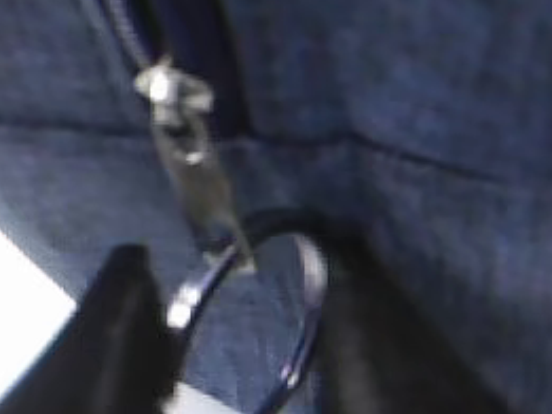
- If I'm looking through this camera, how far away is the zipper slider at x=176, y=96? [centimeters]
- The depth is 9.6 cm.
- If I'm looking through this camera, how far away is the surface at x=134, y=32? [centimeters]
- The depth is 9.3 cm.
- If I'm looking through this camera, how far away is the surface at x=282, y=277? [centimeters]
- The depth is 12.7 cm.
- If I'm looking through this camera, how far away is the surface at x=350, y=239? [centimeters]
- The depth is 11.7 cm.
